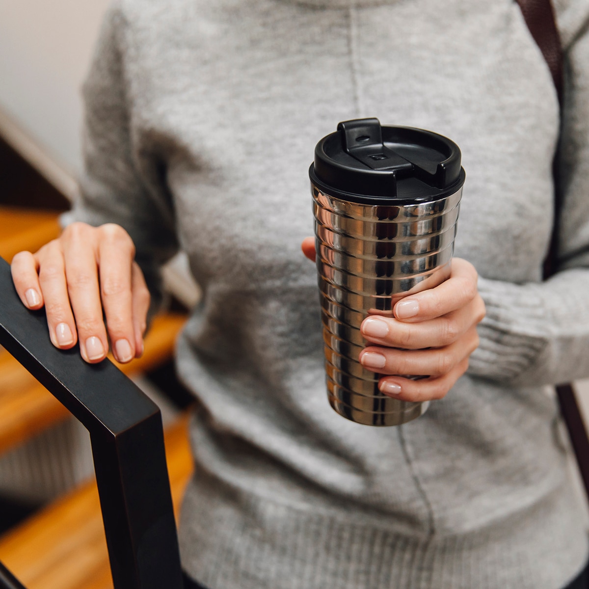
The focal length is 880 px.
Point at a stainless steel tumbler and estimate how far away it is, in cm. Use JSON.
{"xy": [377, 245], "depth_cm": 50.2}
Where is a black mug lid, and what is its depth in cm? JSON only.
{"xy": [386, 164], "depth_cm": 50.7}
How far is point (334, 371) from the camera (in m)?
0.583
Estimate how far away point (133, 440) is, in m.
0.487
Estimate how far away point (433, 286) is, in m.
0.544
